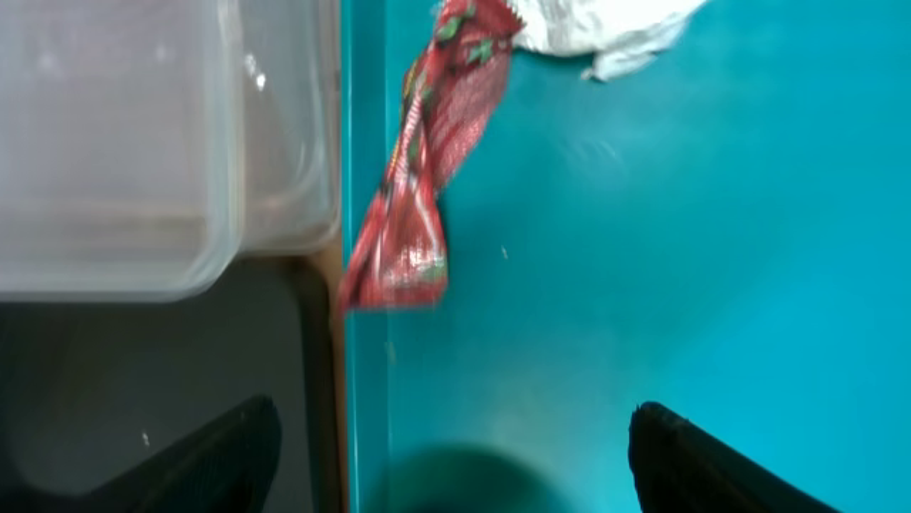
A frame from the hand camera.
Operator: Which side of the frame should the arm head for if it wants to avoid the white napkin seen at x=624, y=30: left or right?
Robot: Left
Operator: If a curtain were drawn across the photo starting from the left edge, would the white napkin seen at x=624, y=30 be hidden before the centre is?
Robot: No
